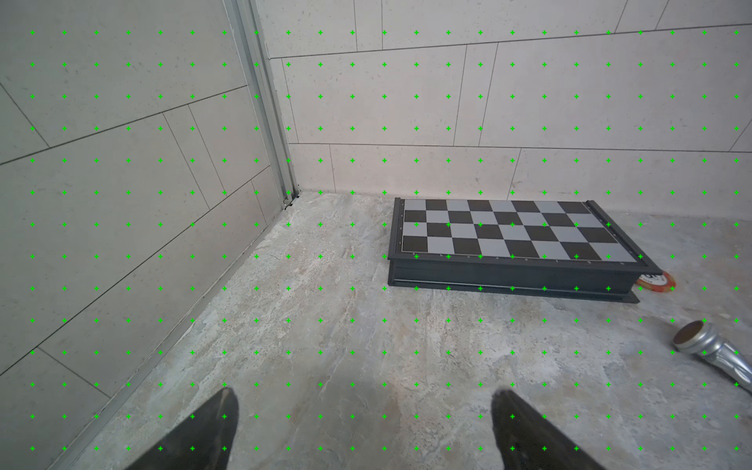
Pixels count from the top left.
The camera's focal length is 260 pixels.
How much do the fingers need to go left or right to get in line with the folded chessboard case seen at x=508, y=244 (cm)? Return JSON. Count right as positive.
{"right_cm": 16.0}
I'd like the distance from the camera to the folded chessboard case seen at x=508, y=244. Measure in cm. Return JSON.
{"answer_cm": 28.2}
